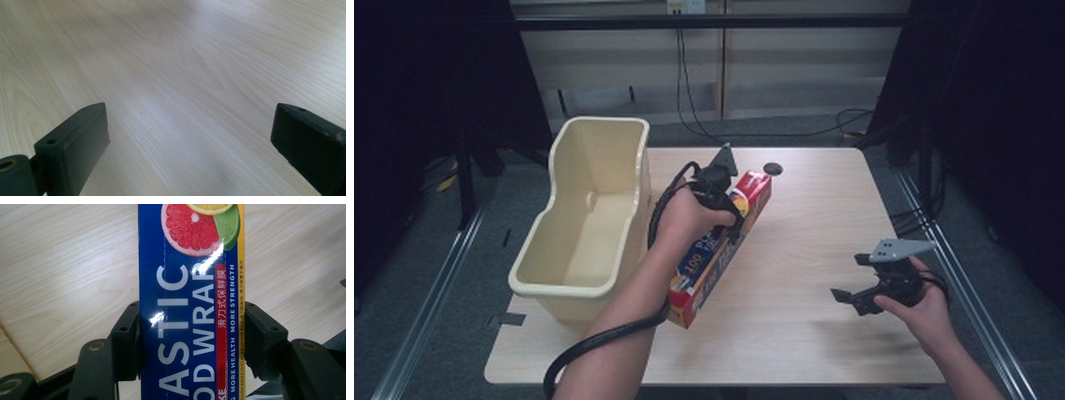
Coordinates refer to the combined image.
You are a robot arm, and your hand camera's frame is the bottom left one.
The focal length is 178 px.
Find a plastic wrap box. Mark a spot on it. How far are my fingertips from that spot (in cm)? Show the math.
Where the fingertips would meet: at (188, 314), depth ≈ 11.4 cm
Plastic wrap box: at (189, 310), depth ≈ 8.2 cm
Ahead = object depth - fingertip depth = 8.2 - 11.4 = -3.2 cm
Right of the fingertips ≈ -0.2 cm
Down from the fingertips ≈ -0.4 cm
Straight-line distance = √(ahead² + right² + down²) = √((-3.2)² + (-0.2)² + (-0.4)²) = 3.2 cm
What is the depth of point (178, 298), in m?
0.082
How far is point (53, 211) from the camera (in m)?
0.197
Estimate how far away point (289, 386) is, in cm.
6.4
